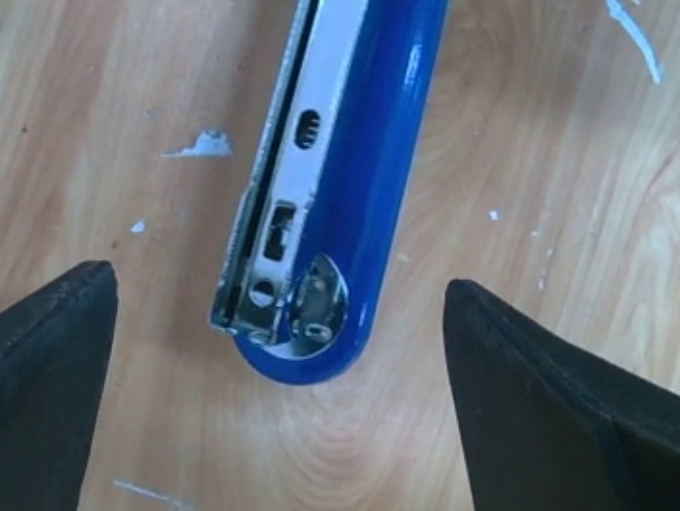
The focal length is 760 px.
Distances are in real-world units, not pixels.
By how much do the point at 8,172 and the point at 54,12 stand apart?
0.140ft

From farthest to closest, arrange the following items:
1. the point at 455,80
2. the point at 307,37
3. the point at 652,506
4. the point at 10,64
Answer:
1. the point at 455,80
2. the point at 10,64
3. the point at 307,37
4. the point at 652,506

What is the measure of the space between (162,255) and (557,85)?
12.8cm

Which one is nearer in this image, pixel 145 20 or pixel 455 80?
pixel 145 20

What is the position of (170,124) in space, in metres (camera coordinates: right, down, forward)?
(-0.045, -0.035, 0.195)

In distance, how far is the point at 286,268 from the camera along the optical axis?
0.521ft

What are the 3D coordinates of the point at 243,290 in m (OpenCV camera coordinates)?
(-0.021, 0.007, 0.161)

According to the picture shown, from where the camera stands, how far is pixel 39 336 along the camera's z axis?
104 mm

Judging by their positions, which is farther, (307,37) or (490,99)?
(490,99)

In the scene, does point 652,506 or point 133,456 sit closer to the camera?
point 652,506

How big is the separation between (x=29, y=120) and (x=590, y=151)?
0.163 metres

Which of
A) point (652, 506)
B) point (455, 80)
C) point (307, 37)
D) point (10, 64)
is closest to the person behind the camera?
point (652, 506)

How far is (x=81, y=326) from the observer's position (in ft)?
0.406

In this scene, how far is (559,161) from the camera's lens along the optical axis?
0.231 metres

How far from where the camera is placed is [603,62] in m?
0.233

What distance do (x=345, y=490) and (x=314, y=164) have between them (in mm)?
104

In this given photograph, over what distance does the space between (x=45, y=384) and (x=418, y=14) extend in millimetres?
117

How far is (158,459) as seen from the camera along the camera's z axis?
0.659 ft

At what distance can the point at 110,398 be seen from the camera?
196 mm

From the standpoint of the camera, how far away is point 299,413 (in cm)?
21.2

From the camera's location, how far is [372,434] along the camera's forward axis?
219 mm

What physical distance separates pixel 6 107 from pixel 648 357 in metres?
0.203

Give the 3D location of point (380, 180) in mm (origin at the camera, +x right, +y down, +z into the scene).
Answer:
(9, -17, 173)
